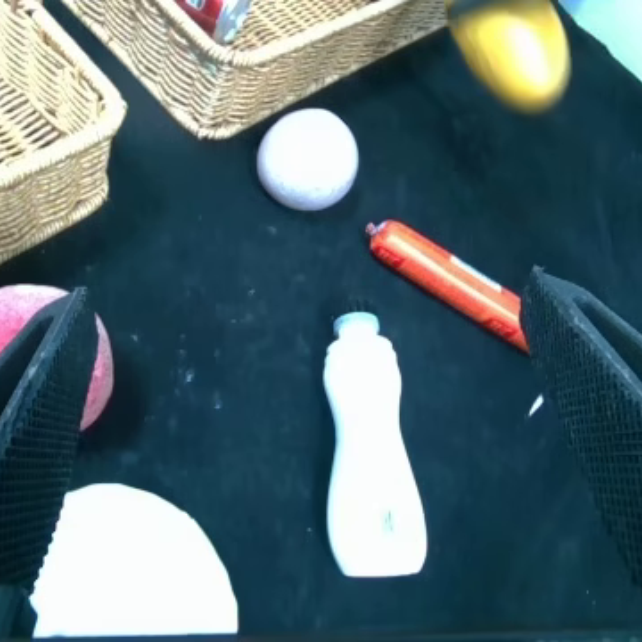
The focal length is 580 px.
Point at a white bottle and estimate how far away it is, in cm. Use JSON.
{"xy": [377, 528], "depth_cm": 26.6}
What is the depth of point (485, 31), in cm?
36.2
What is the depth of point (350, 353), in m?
0.313
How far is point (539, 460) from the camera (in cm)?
35.6
